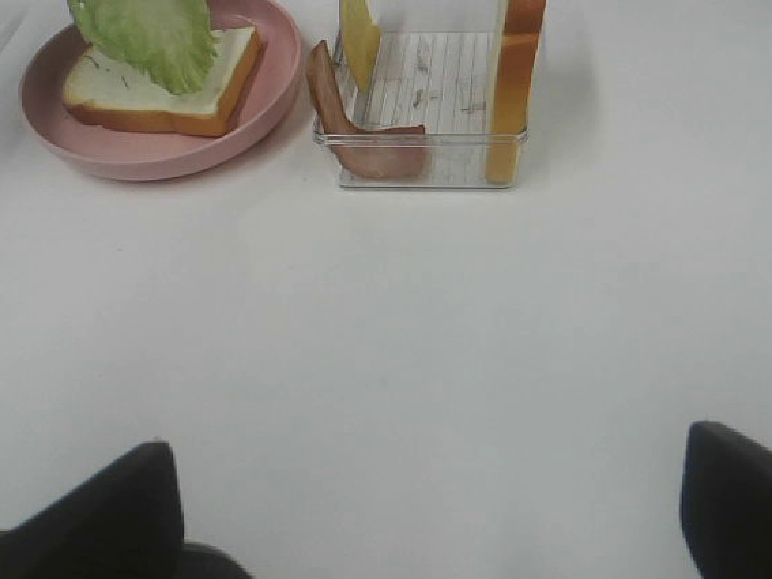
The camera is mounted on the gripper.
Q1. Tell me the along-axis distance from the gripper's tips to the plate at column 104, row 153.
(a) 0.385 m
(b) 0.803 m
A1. a

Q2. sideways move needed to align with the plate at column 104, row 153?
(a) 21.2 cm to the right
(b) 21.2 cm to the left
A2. b

